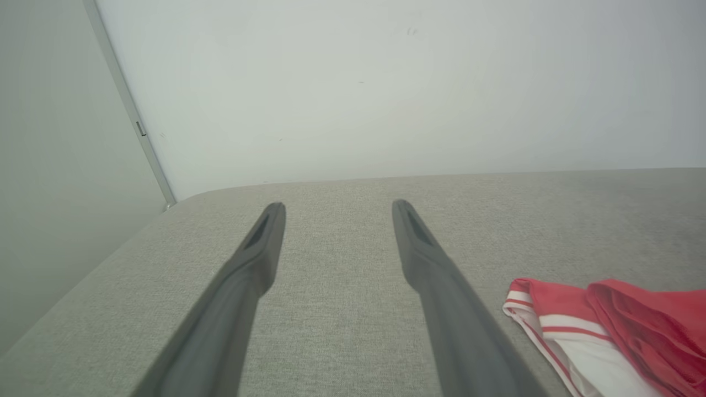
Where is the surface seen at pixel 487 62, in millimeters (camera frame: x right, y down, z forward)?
(282, -271, 567)

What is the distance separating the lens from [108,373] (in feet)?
0.701

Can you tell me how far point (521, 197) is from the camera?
0.395m

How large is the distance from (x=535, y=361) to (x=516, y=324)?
3.1 cm

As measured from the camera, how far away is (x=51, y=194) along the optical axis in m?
0.464

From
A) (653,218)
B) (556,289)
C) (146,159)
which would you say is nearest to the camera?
(556,289)

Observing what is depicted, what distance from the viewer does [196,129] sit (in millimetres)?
678

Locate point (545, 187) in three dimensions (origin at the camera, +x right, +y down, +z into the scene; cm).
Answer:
(30.0, -0.5, 41.9)

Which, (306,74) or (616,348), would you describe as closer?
(616,348)

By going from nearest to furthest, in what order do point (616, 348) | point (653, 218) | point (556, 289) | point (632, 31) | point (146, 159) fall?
point (616, 348) → point (556, 289) → point (653, 218) → point (632, 31) → point (146, 159)

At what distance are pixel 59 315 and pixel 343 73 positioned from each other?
23.34 inches

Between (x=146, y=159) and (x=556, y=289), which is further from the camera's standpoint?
(x=146, y=159)

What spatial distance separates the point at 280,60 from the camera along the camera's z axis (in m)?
0.592

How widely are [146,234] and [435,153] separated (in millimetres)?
603

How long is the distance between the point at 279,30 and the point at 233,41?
10.5cm

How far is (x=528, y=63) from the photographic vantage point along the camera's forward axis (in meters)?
0.561

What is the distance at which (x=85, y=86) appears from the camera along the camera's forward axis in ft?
1.726

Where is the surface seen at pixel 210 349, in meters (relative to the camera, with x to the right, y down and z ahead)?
(-0.033, 0.036, 0.061)

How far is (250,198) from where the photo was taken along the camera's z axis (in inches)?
18.87

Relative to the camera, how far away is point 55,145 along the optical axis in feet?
1.552

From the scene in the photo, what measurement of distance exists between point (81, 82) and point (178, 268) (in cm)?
50.2

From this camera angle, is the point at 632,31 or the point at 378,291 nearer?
the point at 378,291

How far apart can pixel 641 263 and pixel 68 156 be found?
883 mm
